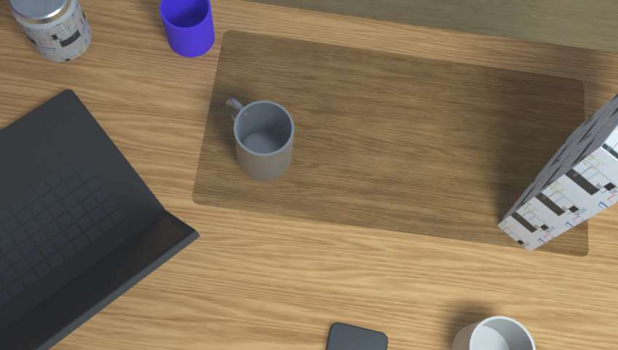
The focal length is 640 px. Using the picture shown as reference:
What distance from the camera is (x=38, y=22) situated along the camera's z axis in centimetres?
84.1

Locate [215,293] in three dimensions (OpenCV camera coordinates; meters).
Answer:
(-0.123, 0.156, 0.838)

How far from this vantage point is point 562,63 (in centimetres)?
99.2

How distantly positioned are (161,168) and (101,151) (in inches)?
3.32

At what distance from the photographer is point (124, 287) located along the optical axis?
632 millimetres

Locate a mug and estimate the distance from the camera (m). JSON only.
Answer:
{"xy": [263, 137], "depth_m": 0.913}

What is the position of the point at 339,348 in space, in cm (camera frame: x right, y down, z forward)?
(4.0, 22.3, 81.7)

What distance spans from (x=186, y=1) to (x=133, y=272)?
0.46 metres

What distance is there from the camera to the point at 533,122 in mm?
954

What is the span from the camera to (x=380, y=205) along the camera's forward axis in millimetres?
894

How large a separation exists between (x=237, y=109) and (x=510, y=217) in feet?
1.28

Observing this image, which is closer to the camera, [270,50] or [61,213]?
[61,213]

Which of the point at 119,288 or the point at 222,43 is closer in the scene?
the point at 119,288

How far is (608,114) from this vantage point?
2.435 feet

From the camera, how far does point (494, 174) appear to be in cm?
92.1

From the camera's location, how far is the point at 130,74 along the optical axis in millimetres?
937

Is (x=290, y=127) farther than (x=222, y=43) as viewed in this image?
No

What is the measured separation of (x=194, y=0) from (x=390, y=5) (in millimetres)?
1111
